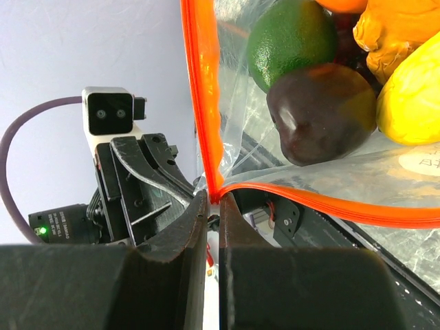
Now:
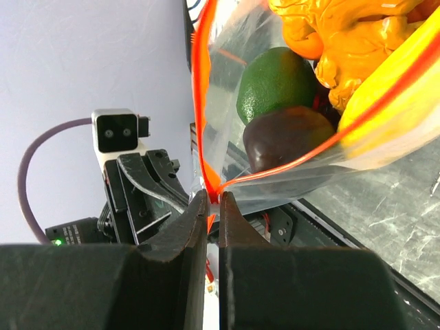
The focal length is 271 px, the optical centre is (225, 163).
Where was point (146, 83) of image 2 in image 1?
[150, 60]
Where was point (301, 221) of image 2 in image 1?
[308, 211]
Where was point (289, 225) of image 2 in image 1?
[295, 215]
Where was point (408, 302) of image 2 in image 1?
[419, 303]
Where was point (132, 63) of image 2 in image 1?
[135, 38]
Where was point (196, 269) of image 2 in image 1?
on the gripper
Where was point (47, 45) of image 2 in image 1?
[44, 14]
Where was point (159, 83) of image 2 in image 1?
[163, 60]
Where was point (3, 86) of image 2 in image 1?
out of view
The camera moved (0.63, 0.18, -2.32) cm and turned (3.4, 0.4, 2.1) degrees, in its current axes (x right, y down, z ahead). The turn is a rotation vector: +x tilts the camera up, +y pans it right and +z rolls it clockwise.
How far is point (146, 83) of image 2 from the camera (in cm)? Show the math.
In image 1: (150, 60)
Lens distortion: small
With the camera's turn undone = (150, 60) rotated by (-3.4, -0.4, -2.1) degrees = (146, 81)
Parallax in y = 81 - 83 = -2 px, too small to triangulate
Estimated depth ≈ 60.2 cm
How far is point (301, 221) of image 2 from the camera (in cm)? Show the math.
In image 1: (308, 211)
Lens distortion: small
With the camera's turn undone = (308, 211) rotated by (-3.4, -0.4, -2.1) degrees = (309, 225)
Parallax in x = 309 - 301 = 8 px, too small to triangulate
Estimated depth ≈ 43.1 cm
